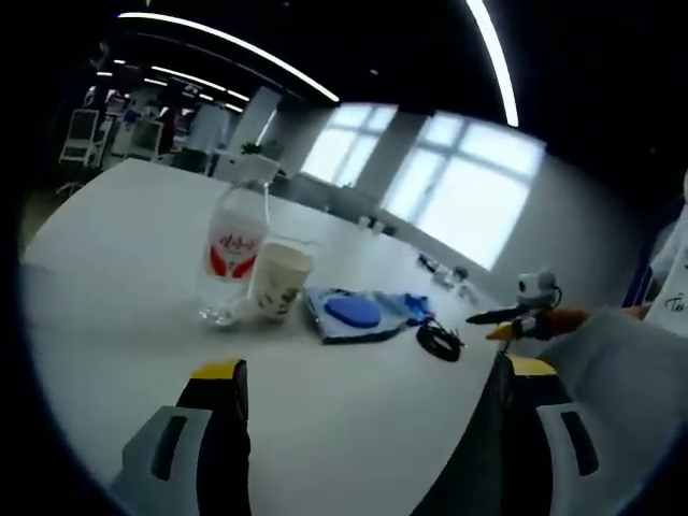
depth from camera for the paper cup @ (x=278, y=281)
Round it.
9 in
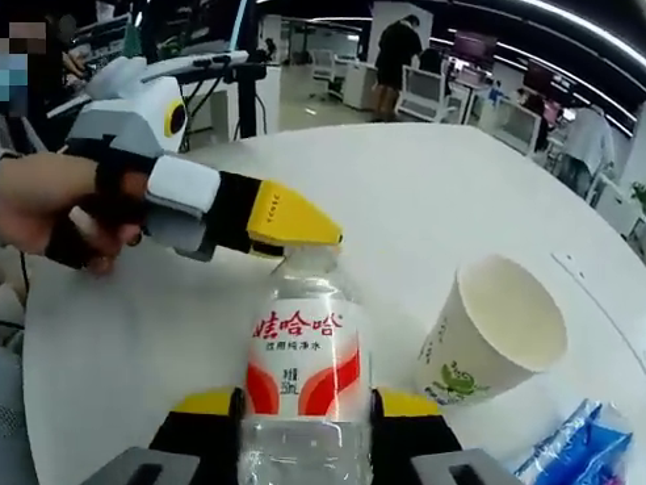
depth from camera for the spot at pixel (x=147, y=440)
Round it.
4 in
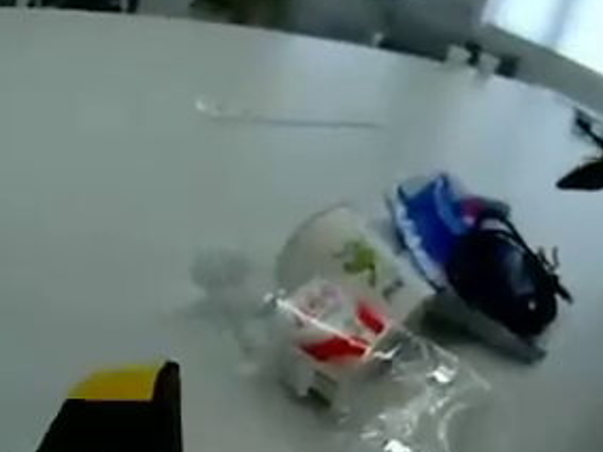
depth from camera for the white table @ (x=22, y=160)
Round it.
14 in
